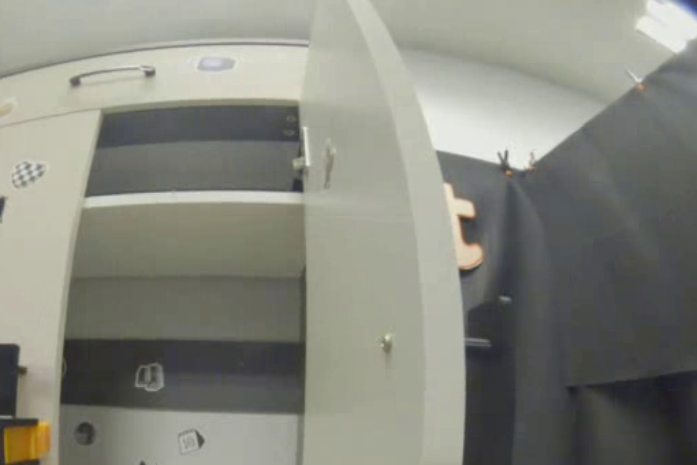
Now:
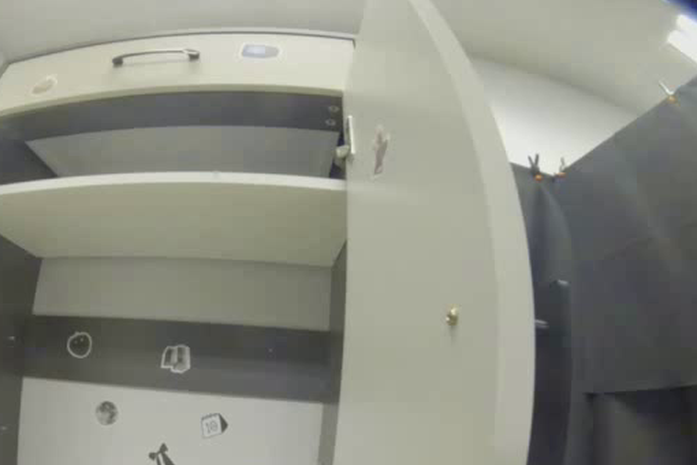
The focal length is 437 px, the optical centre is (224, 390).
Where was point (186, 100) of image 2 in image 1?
[144, 118]
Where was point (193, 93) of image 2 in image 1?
[149, 111]
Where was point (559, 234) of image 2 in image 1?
[533, 230]
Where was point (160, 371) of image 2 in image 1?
[135, 390]
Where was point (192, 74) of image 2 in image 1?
[147, 91]
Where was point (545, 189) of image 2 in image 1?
[516, 184]
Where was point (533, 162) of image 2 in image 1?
[503, 158]
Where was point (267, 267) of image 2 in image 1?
[234, 281]
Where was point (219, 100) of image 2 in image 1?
[175, 117]
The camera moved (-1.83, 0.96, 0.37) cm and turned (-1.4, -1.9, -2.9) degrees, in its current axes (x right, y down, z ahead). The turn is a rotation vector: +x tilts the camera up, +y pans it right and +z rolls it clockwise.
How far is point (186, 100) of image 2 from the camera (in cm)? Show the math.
Same point in image 1: (144, 118)
Lens distortion: too large to triangulate
Estimated depth: about 40.5 cm
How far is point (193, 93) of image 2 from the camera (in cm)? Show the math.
Same point in image 1: (149, 111)
Lens distortion: too large to triangulate
Estimated depth: about 39.1 cm
